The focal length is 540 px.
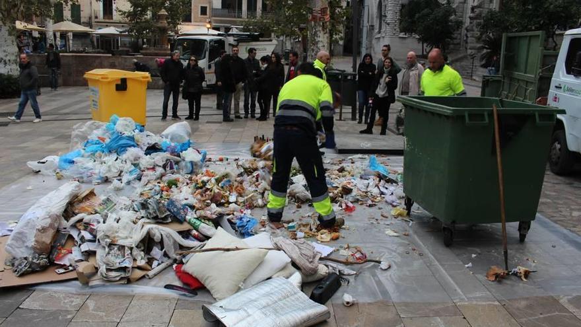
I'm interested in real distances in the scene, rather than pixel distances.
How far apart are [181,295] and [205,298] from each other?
0.18 metres

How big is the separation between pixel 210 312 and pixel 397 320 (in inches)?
49.1

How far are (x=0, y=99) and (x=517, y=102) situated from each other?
16.8 metres

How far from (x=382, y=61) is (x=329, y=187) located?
16.9 ft

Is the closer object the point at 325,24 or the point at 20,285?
the point at 20,285

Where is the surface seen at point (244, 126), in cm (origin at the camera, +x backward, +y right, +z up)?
(-1212, -104, 84)

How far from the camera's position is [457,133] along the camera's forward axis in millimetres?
4555

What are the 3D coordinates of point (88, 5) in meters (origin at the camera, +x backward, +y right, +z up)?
(-51.19, -19.26, 15.07)

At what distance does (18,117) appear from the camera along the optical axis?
12727 millimetres

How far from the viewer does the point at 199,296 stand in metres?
3.88

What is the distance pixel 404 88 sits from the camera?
402 inches

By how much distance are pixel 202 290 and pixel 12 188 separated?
3.95 metres

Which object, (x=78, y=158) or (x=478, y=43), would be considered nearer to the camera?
(x=78, y=158)

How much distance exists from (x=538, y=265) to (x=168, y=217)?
10.6ft

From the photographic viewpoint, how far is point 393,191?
21.4 feet

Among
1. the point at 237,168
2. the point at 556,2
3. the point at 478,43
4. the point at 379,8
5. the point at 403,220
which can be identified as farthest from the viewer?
the point at 379,8

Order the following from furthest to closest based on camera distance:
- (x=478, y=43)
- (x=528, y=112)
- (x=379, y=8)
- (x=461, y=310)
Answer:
1. (x=379, y=8)
2. (x=478, y=43)
3. (x=528, y=112)
4. (x=461, y=310)

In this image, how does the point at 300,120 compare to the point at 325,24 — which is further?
the point at 325,24

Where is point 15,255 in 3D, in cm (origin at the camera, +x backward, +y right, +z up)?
(-416, -213, -71)

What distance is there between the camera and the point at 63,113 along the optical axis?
561 inches

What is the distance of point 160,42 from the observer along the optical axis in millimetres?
25641

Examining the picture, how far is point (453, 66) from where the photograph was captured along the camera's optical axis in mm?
29828

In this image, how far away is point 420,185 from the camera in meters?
5.21
